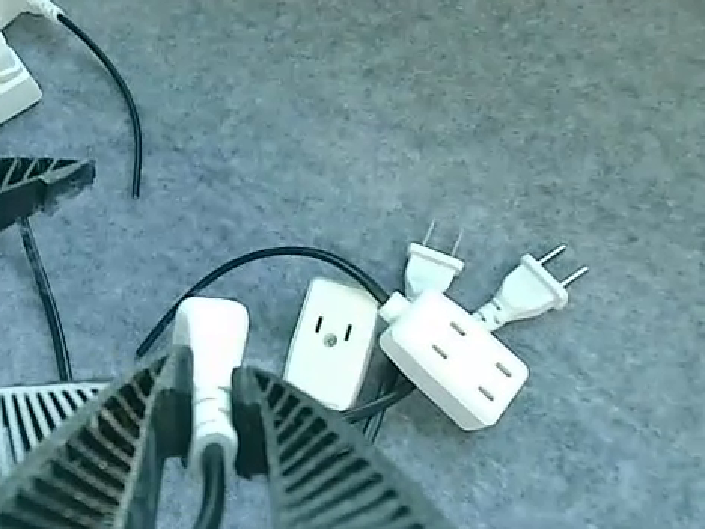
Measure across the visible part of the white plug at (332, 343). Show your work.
Physical size ≈ 3.0 cm
Opposite edges: (293, 332), (370, 355)
Size in pixels = √((370 - 293)² + (355 - 332)²) = 80 px
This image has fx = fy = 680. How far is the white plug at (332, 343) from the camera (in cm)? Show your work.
Depth = focal length · physical size / size in pixels = 680 · 3.0 / 80 = 25.5 cm
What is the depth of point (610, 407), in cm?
25.5
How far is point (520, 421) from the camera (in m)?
0.257
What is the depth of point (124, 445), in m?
0.101
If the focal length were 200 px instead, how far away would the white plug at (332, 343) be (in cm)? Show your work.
Depth = focal length · physical size / size in pixels = 200 · 3.0 / 80 = 7.5 cm
